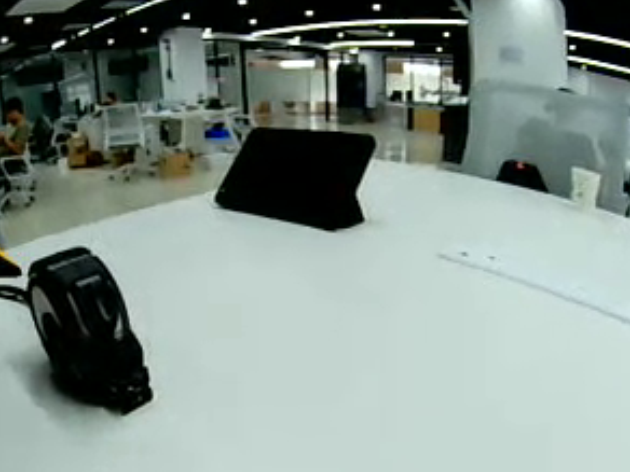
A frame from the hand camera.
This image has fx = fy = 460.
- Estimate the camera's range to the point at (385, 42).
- Its depth is about 548 centimeters.
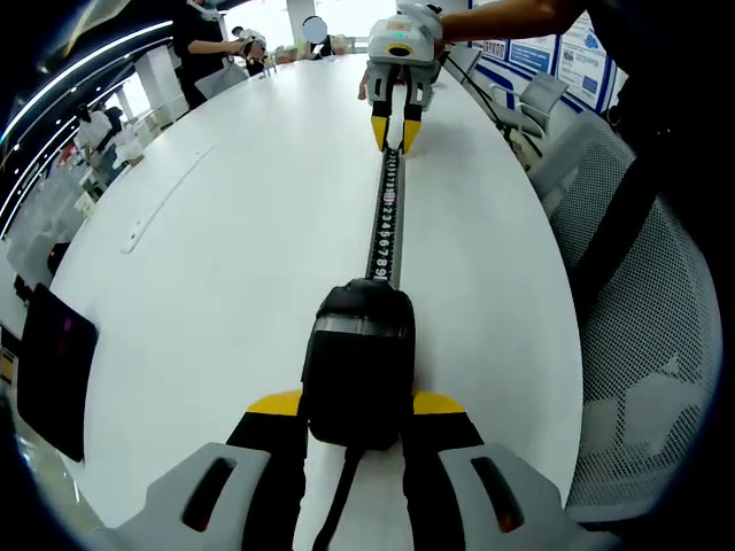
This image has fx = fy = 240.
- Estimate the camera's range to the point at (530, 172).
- Its depth is about 28 centimeters.
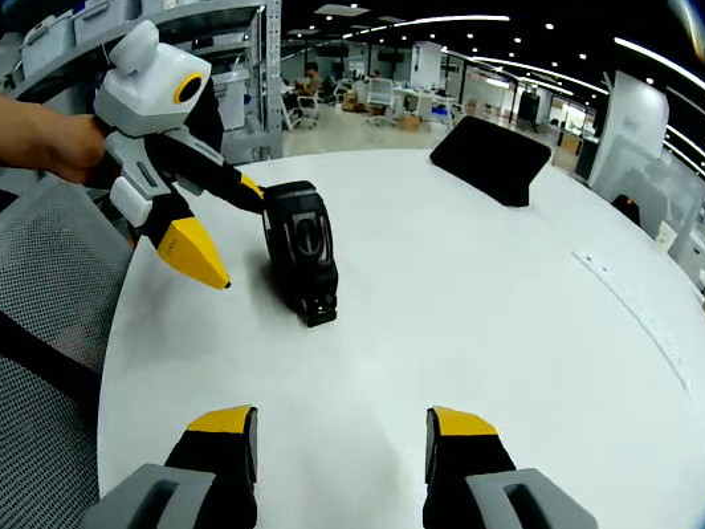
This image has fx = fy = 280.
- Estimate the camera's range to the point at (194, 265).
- Its depth is about 14 centimeters.
